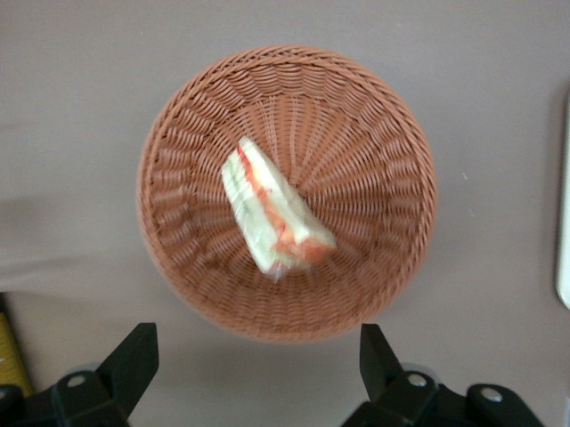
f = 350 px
Looking at the spot at [318, 342] and the spot at [491, 68], the one further back is the spot at [318, 342].
Along the camera's viewing axis, the spot at [353, 245] is 38.0 cm out.
Taking depth into account, the spot at [518, 353] and the spot at [453, 237] are 17.2 cm apart.
The spot at [491, 68] and the spot at [404, 372] sit about 35.6 cm from each other.
Of the two, the spot at [518, 353] and the spot at [404, 372], the farther is the spot at [518, 353].
